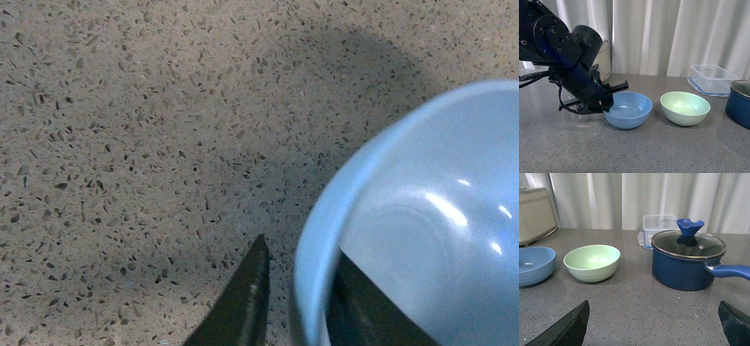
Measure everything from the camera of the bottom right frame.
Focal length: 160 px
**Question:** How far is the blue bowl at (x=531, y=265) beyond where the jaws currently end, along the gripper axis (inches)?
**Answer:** 11.6

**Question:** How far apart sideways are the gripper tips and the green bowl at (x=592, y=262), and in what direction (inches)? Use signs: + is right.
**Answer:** -5.2

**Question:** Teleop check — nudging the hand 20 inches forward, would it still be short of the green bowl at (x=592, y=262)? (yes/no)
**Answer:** No.

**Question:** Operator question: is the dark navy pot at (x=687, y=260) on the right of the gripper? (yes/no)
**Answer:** Yes.

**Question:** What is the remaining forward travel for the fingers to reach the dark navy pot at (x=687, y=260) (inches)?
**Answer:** 7.6

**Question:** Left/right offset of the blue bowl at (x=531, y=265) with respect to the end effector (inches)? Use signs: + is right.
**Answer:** -11.7

